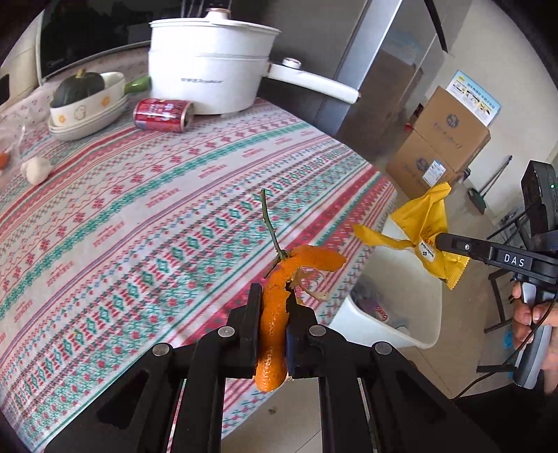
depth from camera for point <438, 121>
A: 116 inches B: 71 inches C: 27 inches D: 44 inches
C
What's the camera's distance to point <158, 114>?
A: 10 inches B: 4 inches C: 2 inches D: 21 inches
A
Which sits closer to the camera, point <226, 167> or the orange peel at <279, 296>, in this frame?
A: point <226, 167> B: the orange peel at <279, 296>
B
